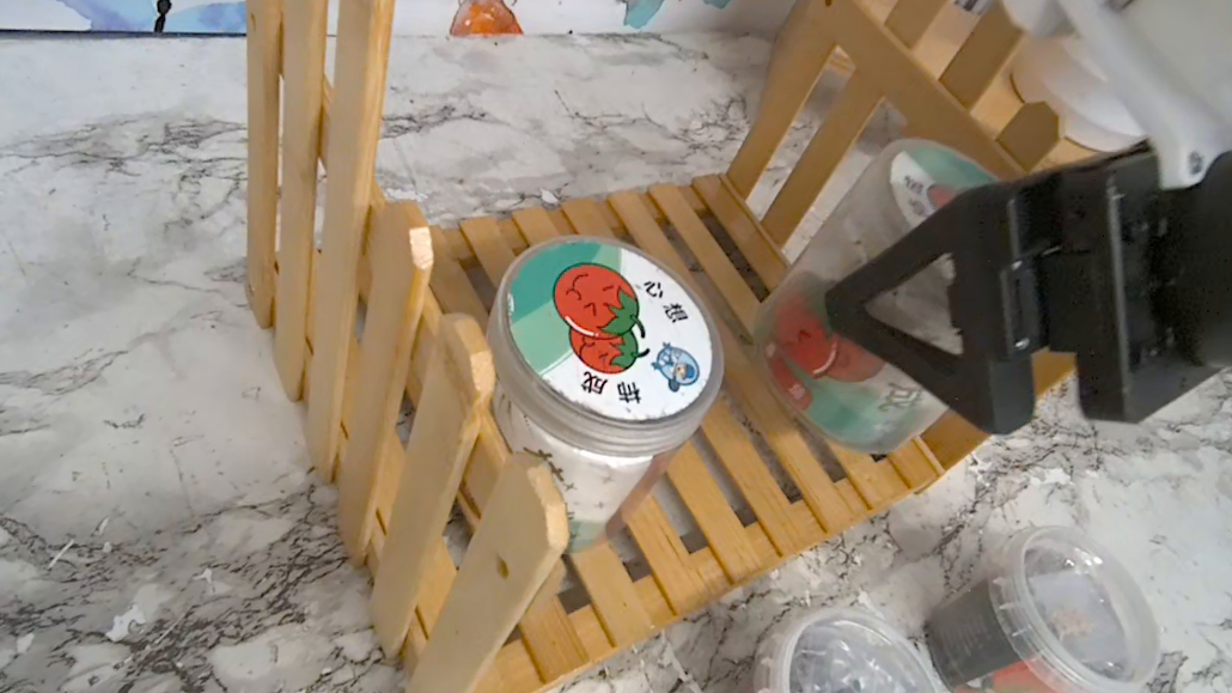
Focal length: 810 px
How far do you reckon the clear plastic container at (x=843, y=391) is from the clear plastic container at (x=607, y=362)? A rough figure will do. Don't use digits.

four inches

